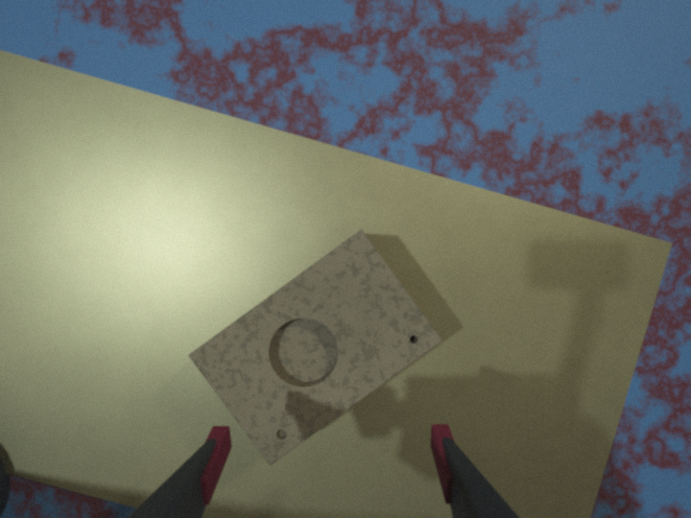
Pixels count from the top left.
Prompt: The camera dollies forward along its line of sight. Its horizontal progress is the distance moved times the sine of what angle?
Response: 1°

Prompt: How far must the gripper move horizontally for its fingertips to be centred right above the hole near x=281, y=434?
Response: 0.03 m

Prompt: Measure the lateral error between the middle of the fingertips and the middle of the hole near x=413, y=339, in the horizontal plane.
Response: 0.05 m

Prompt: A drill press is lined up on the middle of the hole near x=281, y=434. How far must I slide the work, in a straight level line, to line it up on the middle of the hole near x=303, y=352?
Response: 0.04 m

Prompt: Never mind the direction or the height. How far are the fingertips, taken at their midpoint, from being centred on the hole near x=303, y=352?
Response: 0.03 m

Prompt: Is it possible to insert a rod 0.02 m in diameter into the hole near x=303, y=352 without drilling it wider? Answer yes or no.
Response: Yes

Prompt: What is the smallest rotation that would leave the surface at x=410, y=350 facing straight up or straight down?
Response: 0°

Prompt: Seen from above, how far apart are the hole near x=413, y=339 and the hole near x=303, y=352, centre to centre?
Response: 0.06 m

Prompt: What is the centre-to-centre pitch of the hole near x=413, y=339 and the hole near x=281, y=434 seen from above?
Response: 0.08 m

